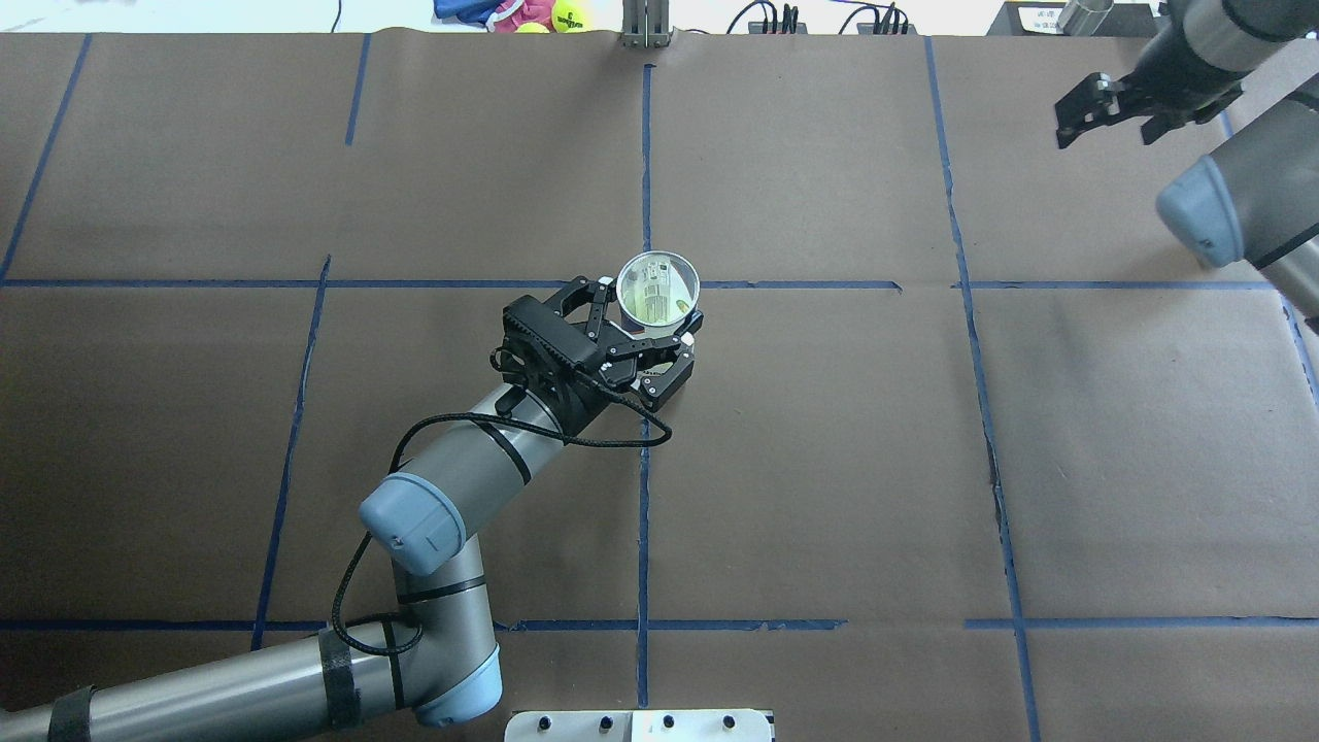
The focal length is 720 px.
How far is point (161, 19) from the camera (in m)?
1.175
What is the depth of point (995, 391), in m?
0.852
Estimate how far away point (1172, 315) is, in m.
0.887
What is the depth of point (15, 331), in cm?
86.1
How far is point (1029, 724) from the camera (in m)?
0.727
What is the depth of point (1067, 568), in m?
0.785
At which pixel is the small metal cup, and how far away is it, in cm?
(1078, 17), 107.2 cm
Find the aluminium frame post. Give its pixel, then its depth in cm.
(645, 25), 99.2 cm
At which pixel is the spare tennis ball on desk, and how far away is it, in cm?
(566, 15), 112.2 cm
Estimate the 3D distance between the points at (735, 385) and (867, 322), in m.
0.185
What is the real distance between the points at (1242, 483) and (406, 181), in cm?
107.0
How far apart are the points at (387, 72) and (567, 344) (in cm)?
68.4
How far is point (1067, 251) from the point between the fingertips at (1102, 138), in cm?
19.7
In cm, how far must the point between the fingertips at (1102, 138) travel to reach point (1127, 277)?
22.9
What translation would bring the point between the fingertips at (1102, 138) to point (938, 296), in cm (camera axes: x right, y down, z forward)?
-11.8, 15.1, 13.9
